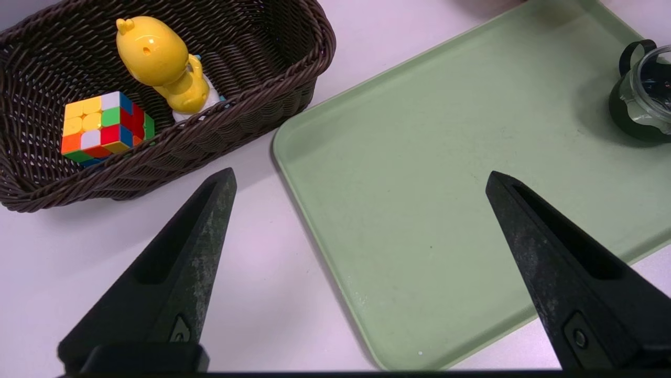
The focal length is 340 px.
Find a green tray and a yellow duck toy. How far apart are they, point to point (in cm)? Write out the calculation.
Green tray: at (490, 105), depth ≈ 34.4 cm
Yellow duck toy: at (159, 62), depth ≈ 27.0 cm
Offset across the image ≈ 30.1 cm
Depth offset = 34.4 - 27.0 = 7.4 cm
Distance = √(offset across the image² + depth offset²) = √(30.1² + 7.4²) = 31.0 cm
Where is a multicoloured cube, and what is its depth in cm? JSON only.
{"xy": [108, 125], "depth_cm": 30.5}
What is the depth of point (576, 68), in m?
0.347
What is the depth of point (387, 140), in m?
0.346
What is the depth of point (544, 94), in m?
0.341
